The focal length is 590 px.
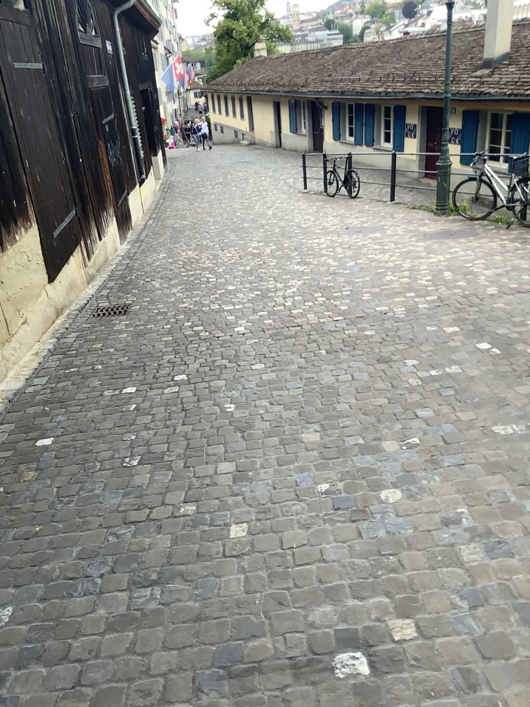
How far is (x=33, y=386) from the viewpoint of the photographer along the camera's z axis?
4.19 m

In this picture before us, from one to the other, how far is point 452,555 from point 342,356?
2.08m

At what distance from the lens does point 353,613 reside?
73.6 inches

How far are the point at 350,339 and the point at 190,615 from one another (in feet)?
8.80

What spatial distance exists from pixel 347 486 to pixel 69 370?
104 inches

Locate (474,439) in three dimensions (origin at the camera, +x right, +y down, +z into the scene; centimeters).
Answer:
(101, 45, 280)

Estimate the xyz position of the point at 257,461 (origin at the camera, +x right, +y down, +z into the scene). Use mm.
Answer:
(-35, 566, 2873)

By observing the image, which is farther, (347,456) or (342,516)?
(347,456)

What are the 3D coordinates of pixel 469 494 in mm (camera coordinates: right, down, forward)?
(837, 605, 2385)

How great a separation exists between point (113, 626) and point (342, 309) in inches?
135

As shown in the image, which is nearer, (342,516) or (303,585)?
(303,585)

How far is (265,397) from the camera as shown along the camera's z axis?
3570 mm

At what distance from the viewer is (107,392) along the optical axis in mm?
3918

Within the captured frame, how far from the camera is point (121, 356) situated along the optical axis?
14.9 feet

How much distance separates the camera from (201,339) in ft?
15.5

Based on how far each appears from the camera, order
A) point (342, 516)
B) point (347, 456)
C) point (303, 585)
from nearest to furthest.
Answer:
point (303, 585)
point (342, 516)
point (347, 456)

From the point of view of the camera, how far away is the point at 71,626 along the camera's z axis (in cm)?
196

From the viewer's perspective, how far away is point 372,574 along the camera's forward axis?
6.61 ft

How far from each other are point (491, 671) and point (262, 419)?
187cm

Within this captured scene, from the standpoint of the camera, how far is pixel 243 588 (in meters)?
2.04

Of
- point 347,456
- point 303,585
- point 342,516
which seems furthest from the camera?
point 347,456

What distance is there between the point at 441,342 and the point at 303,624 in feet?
8.53

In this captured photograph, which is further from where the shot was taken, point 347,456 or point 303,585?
point 347,456
